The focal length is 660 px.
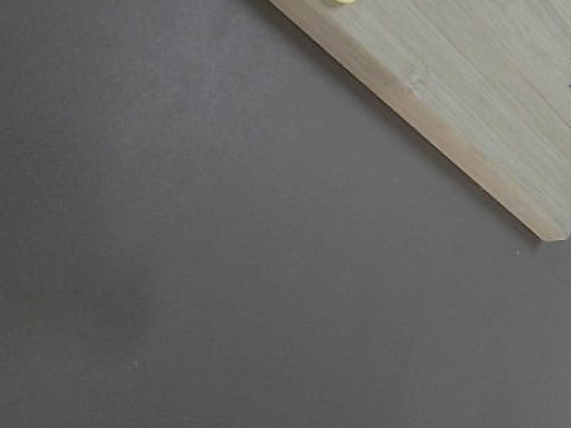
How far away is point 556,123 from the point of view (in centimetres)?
36.8

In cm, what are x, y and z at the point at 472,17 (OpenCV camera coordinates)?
(9.4, -9.9, 32.5)

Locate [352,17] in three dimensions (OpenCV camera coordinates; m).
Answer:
(0.028, -0.082, 0.269)

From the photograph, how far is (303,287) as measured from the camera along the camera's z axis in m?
0.26

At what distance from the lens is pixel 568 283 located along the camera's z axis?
0.39 m

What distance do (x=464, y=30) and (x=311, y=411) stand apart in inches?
7.64

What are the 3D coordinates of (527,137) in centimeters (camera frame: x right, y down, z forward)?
(12.9, -4.1, 34.7)

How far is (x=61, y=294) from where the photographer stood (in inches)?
7.93

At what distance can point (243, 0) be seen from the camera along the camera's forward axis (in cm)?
25.5

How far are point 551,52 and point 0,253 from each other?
1.032 ft

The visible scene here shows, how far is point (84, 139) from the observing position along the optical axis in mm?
210

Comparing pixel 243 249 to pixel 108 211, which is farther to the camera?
pixel 243 249

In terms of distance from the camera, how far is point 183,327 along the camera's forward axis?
0.23 meters

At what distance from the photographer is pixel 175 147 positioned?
0.758 feet

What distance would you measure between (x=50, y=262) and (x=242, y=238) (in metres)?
0.07

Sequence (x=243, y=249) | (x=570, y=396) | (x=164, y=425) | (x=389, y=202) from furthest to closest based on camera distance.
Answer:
(x=570, y=396) > (x=389, y=202) > (x=243, y=249) > (x=164, y=425)

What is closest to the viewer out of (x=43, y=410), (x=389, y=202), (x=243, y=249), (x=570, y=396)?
(x=43, y=410)

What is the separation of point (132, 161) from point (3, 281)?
5.5 cm

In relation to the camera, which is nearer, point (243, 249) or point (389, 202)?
point (243, 249)

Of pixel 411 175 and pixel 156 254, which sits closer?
pixel 156 254

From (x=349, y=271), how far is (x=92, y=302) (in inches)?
4.44

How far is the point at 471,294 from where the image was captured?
331 mm

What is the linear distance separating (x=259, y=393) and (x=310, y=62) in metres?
0.13
